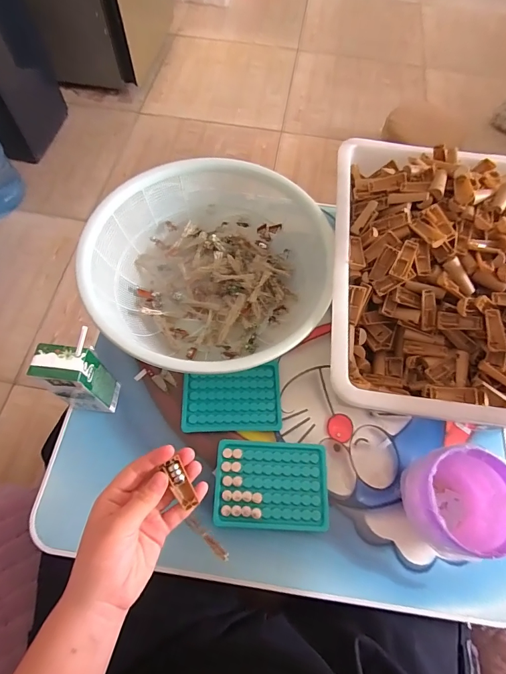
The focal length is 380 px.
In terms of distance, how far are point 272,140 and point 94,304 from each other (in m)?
1.319

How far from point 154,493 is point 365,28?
2334 mm

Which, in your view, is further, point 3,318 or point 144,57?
point 144,57

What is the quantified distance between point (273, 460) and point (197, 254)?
0.319 m

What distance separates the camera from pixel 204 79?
168.4 cm

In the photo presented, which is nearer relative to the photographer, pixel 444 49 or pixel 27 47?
pixel 27 47

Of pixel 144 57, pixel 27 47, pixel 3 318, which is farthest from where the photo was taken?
pixel 144 57

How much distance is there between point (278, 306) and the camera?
1.852 ft

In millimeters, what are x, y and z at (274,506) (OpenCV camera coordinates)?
(25, 195, 437)

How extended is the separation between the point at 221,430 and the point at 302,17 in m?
2.276

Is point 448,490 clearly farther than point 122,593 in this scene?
Yes

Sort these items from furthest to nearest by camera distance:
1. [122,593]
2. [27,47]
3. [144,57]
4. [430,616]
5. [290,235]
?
[144,57] → [27,47] → [290,235] → [430,616] → [122,593]

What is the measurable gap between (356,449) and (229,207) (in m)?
0.411

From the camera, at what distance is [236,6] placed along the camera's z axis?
1992mm

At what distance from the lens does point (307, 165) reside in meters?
1.482

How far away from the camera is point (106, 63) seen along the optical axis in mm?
1517

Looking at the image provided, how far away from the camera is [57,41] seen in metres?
1.428

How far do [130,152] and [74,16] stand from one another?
0.493 metres

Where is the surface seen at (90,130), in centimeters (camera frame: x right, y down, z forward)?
(-65.8, -83.5, 151.7)

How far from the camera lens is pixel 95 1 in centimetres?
134.7

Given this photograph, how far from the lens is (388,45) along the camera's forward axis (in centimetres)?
180.4

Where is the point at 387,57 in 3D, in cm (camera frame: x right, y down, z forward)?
(63.5, -131.9, 177.4)

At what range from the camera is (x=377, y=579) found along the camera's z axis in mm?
447
